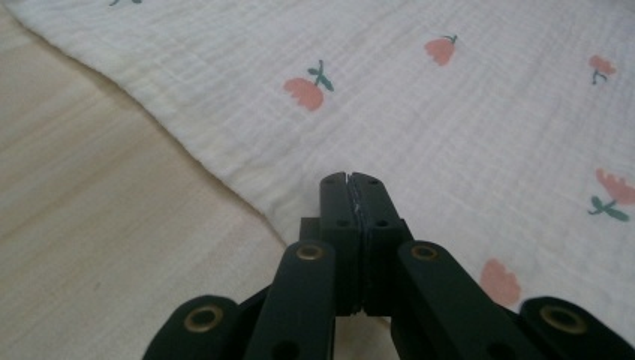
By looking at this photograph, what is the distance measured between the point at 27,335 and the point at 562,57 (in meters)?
0.259

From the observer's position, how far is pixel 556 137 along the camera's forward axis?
15.1 cm

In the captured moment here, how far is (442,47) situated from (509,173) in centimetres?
7.6

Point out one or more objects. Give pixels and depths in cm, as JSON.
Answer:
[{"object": "cloth", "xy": [451, 122], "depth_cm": 14.5}]

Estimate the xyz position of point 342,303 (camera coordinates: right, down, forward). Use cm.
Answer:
(0.6, 2.9, 7.7)

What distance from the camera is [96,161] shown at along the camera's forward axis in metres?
0.112

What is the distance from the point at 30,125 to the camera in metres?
0.114

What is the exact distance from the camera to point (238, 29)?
5.99 inches

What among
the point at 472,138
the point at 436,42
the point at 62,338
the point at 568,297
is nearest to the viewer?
the point at 62,338

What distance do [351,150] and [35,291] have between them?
0.110m

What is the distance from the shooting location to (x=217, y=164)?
0.118m

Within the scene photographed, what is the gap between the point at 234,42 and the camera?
0.485ft

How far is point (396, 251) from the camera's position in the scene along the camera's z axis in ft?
0.245

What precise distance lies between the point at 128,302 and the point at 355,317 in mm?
67

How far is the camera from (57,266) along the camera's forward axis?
9.5 centimetres

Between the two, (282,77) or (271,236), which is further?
(282,77)

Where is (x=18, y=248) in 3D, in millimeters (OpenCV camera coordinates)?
(-89, 20, 96)

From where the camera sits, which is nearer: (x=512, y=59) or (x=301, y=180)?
(x=301, y=180)
